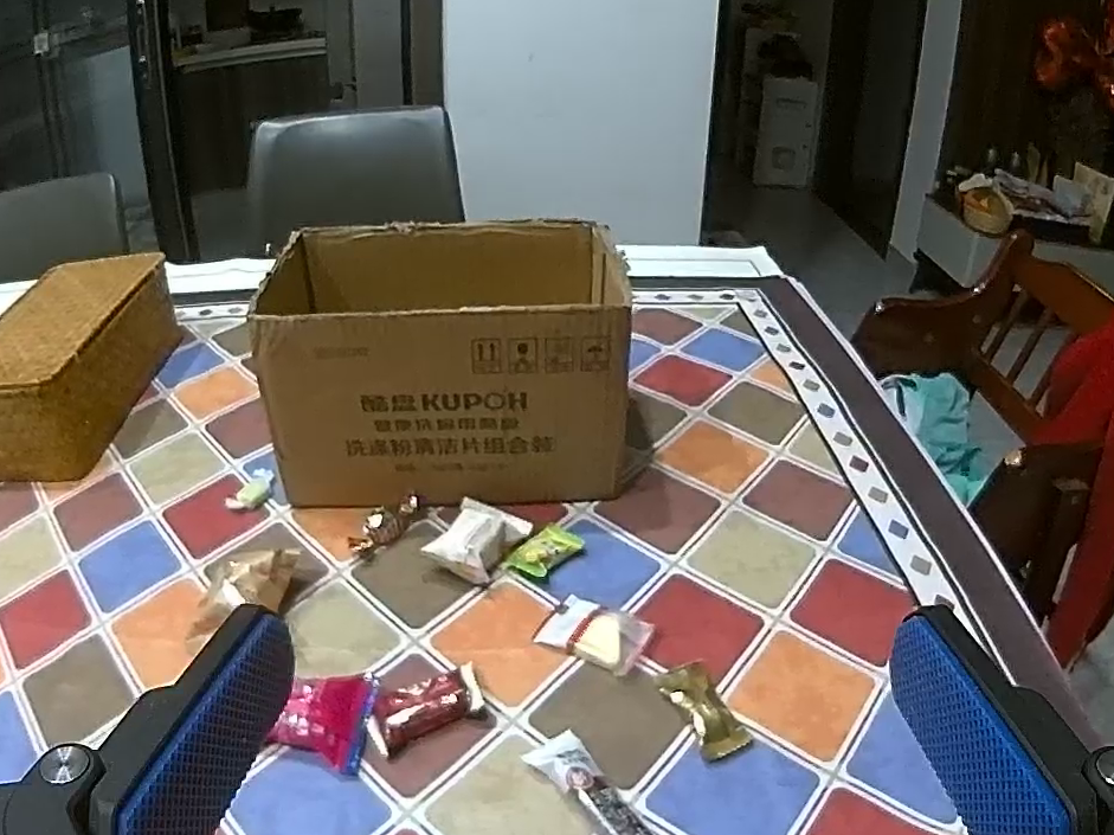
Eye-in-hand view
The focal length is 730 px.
Is `depth(the long black bar) - depth(the white packet near (476, 537))` positive or negative?
A: negative
B: positive
Answer: A
Looking from the camera, on which side of the long black bar would you find the dark red candy near (423, 708), right or left?
A: left
B: right
Answer: A
Rebuilding this photo as paper cutout layers, should the long black bar be placed behind the white packet near (476, 537)?
A: yes
B: no
Answer: B
